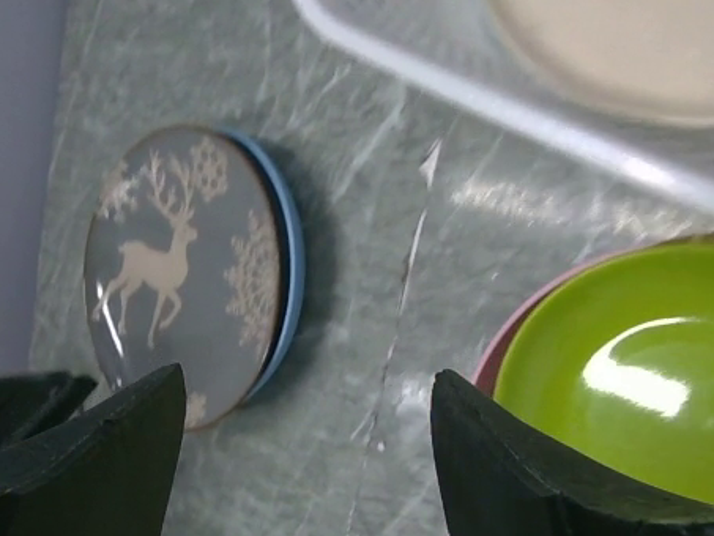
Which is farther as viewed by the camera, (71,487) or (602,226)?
(602,226)

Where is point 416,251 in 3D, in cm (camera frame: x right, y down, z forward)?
(3.3, -0.9, 34.5)

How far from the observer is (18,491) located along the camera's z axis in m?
0.072

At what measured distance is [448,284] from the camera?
33.0cm

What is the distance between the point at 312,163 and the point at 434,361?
0.152 metres

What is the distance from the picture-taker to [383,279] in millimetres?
359

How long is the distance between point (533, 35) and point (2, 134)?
24.45 inches

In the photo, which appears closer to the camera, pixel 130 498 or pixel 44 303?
pixel 130 498

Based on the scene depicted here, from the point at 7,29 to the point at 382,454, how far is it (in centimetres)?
60.3

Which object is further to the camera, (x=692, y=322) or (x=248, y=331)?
(x=248, y=331)

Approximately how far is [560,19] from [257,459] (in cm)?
32.9

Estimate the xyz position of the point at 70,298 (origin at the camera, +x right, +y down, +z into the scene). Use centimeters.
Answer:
(-30.0, 3.2, 63.0)

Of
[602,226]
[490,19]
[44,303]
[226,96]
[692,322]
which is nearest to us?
[692,322]

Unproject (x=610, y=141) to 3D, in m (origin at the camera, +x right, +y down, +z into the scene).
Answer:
(0.077, -0.038, 0.193)

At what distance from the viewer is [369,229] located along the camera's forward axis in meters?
0.367

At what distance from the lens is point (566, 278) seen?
253 millimetres

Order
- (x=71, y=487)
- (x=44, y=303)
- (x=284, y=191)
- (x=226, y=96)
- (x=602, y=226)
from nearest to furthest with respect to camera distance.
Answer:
(x=71, y=487) < (x=602, y=226) < (x=284, y=191) < (x=226, y=96) < (x=44, y=303)

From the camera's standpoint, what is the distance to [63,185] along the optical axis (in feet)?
2.116

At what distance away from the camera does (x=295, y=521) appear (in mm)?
400

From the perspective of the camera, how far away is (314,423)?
39.1 cm

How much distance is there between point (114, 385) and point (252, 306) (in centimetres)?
15.3

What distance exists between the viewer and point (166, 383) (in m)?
0.130

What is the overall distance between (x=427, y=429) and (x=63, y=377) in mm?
243
